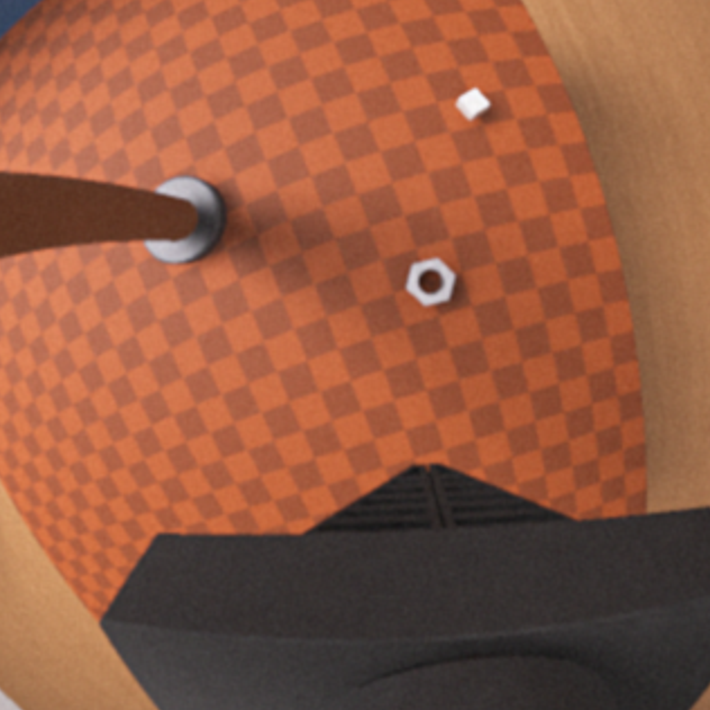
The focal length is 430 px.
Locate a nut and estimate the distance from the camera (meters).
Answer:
[441,277], 0.394 meters

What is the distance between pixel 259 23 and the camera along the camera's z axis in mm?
353

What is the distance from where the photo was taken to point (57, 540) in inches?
20.08

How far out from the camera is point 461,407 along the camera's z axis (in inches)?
16.53

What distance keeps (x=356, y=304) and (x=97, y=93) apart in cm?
40.4

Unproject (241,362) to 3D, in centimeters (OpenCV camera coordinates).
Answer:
(-11.6, 0.5, 42.9)

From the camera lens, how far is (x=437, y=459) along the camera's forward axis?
0.433 m

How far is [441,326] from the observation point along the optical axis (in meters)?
0.405

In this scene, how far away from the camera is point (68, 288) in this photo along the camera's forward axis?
425 millimetres

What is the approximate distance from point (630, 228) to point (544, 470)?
3.329ft

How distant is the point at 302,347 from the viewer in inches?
16.56

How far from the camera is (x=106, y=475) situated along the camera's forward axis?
0.473 metres

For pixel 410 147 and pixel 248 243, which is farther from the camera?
pixel 248 243

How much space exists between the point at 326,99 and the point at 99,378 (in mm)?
387

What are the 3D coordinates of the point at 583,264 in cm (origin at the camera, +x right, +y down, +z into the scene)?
(22.2, -10.2, 37.9)

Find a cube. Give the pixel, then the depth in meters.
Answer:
(472, 104), 0.340 meters

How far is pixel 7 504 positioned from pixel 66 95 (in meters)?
1.943

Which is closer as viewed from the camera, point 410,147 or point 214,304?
point 410,147
